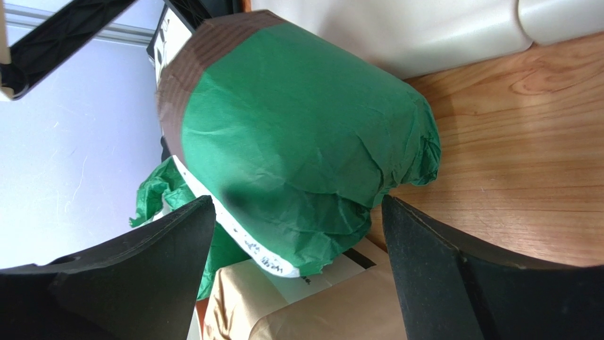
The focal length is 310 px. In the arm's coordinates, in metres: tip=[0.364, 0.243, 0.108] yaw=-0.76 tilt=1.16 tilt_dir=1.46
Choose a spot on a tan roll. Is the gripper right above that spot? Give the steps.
Tan roll: pixel (319, 305)
Where the gripper would land: (296, 204)
Gap right in the picture ≈ -0.001 m
Gap up in the picture ≈ -0.056 m
Picture right, in the arm's axes = (cos(yaw), sin(yaw)) = (cos(-0.76), sin(-0.76)) = (0.725, -0.689)
Picture up, in the arm's axes = (-sin(yaw), cos(yaw)) = (0.689, 0.725)
Move = gap right × picture right + gap up × picture up = -0.001 × (0.725, -0.689) + (-0.056) × (0.689, 0.725) = (-0.039, -0.040) m
New position = tip + move = (0.364, 0.243) + (-0.039, -0.040) = (0.325, 0.203) m
Distance to move = √((-0.039)² + (-0.040)²) = 0.056 m
Lined up (within 0.02 m)? 0.056 ≥ 0.02, so no
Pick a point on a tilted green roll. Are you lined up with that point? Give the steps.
Tilted green roll: pixel (305, 148)
Where the gripper would land: (296, 204)
Gap right in the picture ≈ 0.027 m
Gap up in the picture ≈ 0.027 m
Picture right, in the arm's axes = (cos(yaw), sin(yaw)) = (cos(-0.76), sin(-0.76)) = (0.725, -0.689)
Picture up, in the arm's axes = (-sin(yaw), cos(yaw)) = (0.689, 0.725)
Move = gap right × picture right + gap up × picture up = 0.027 × (0.725, -0.689) + 0.027 × (0.689, 0.725) = (0.038, 0.001) m
New position = tip + move = (0.364, 0.243) + (0.038, 0.001) = (0.402, 0.244) m
Distance to move = √(0.038² + 0.001²) = 0.038 m
Lined up (within 0.02 m)? 0.038 ≥ 0.02, so no
